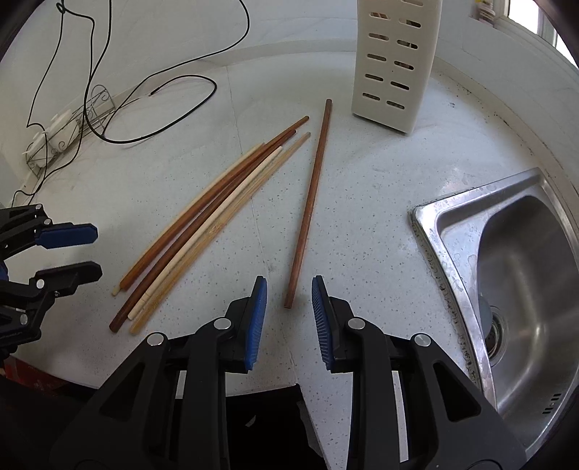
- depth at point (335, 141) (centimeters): 21.1
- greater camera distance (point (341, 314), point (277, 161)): point (277, 161)
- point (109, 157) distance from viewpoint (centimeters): 25.0
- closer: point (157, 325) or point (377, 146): point (157, 325)
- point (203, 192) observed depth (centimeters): 18.2
